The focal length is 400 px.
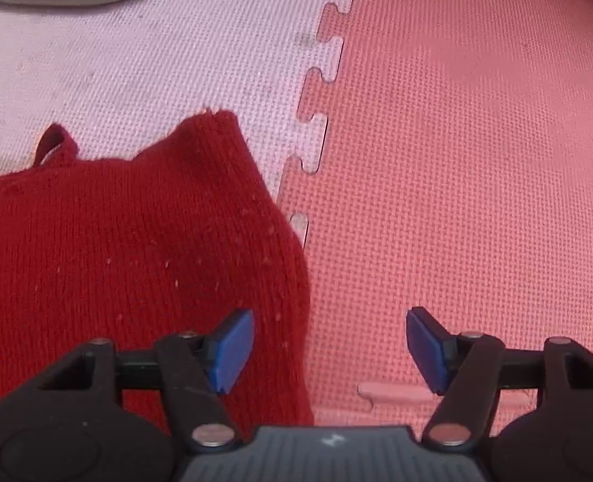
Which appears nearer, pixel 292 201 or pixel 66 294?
pixel 66 294

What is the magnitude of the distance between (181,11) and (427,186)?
0.815 ft

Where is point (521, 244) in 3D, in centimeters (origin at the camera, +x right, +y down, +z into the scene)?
(16.3, 0.4, 25.8)

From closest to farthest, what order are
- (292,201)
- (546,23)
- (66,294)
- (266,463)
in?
(266,463), (66,294), (292,201), (546,23)

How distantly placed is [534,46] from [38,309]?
45.8 cm

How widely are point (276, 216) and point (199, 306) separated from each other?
2.35 inches

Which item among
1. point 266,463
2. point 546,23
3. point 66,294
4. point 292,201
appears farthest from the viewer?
point 546,23

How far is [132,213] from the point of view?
211 mm

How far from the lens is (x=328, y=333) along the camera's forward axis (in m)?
0.24

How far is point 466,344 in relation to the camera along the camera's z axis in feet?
0.30

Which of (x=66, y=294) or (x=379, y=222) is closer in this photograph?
(x=66, y=294)

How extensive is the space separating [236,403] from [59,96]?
26.5 centimetres

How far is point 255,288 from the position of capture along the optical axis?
0.626ft

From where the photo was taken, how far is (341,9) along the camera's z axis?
299 millimetres

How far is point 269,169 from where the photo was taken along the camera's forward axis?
26.1cm

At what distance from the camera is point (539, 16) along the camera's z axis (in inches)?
12.65

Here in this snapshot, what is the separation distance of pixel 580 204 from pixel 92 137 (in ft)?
1.27

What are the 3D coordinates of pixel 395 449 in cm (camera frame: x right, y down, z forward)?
(1.4, 3.2, 5.3)

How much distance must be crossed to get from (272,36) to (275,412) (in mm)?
266

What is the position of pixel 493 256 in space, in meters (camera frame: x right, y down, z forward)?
(0.137, 0.012, 0.255)

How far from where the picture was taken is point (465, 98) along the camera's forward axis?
0.935ft

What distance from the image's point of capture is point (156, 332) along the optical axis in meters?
0.19

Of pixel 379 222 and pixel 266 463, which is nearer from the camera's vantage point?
pixel 266 463
